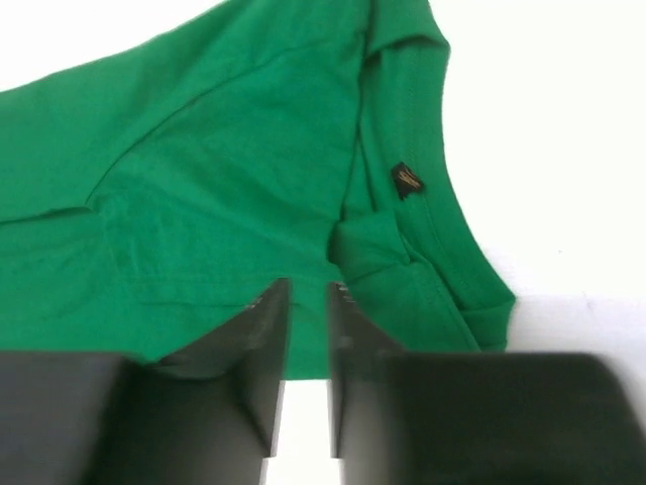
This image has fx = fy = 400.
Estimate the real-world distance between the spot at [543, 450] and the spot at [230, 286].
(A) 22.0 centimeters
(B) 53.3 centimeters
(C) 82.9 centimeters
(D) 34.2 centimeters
(A)
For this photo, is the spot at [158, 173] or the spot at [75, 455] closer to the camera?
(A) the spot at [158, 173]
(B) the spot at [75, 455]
(B)
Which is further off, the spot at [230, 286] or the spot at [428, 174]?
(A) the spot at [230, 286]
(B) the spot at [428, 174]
(A)
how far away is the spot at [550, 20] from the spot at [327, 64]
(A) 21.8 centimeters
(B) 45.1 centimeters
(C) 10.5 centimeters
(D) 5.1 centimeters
(C)
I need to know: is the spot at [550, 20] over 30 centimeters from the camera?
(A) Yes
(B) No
(B)
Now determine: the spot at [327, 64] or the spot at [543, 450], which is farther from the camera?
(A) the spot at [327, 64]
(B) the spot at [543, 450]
(A)
